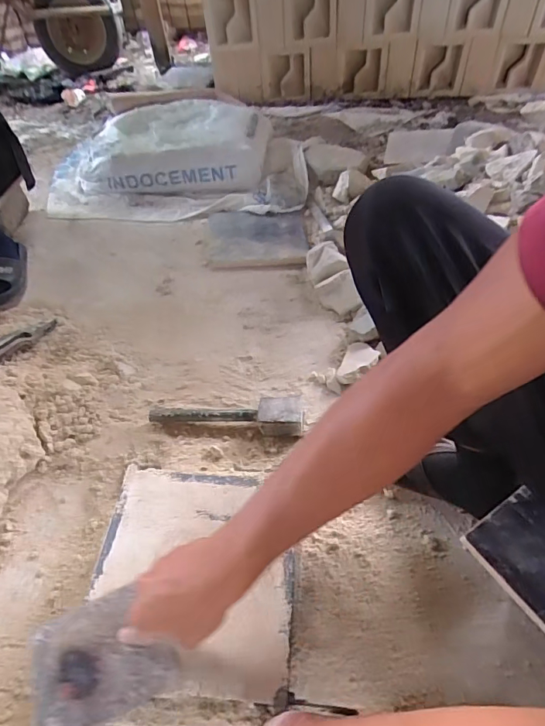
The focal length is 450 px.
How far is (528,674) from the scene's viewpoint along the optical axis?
0.526 metres

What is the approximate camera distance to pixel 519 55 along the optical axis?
1.739m

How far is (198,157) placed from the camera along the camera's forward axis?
1.237 meters

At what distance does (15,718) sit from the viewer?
514 millimetres

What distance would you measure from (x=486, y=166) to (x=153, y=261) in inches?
33.11

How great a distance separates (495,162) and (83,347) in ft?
3.410

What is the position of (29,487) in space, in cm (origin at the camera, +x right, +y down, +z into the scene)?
(-38.5, 19.7, 70.8)

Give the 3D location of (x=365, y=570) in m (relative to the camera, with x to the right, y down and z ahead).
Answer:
(0.127, 0.283, 0.610)

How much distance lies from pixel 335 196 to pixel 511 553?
1.007m

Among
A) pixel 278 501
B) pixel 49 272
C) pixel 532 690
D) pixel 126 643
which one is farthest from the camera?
pixel 49 272

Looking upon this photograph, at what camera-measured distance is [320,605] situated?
0.576 metres

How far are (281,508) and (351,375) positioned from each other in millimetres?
504

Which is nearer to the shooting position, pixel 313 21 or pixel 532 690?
pixel 532 690

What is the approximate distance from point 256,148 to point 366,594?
1161mm

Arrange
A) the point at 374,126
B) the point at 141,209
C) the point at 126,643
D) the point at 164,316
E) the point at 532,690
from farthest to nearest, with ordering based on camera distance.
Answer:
the point at 374,126, the point at 141,209, the point at 164,316, the point at 532,690, the point at 126,643

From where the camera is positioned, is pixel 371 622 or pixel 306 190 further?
pixel 306 190

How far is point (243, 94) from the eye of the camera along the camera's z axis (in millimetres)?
1804

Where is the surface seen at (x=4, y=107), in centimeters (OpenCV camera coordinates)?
(-106.7, -101.8, 177.4)

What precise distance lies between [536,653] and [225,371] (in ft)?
2.023

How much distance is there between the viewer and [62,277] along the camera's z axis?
105.1 cm

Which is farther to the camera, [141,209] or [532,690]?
[141,209]

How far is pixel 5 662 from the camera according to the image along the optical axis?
0.555 meters

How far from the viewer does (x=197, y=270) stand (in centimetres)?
106.2
